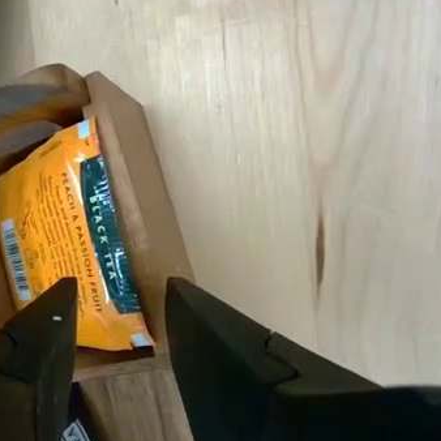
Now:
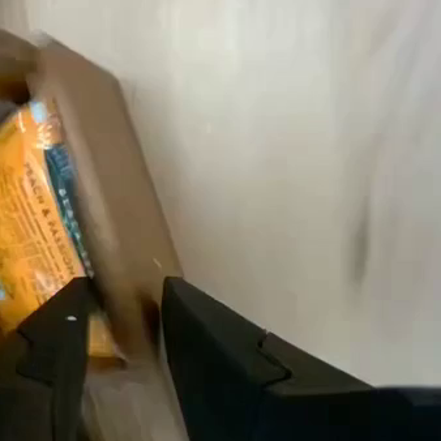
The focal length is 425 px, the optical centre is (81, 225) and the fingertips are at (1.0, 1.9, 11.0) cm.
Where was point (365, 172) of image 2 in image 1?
[322, 193]
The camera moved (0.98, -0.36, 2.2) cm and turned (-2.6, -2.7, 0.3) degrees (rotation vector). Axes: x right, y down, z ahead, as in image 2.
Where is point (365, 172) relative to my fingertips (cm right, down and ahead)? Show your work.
Match in image 1: (322, 193)
Lens distortion: small, but the point shifts too little to triangulate reliably
Depth by eye ≈ 11.5 cm
Right of the camera = (x − centre x) × depth ÷ focal length = (365 − 81) × 11.5 ÷ 425 = 7.7 cm
Down from the camera = (y − centre y) × depth ÷ focal length = (172 − 225) × 11.5 ÷ 425 = -1.4 cm
From the fingertips = (right, down, depth) − fingertips = (7.7, -1.4, 11.5) − (1.0, 1.9, 11.0) = (6.7, -3.3, 0.5) cm
Between the fingers? no
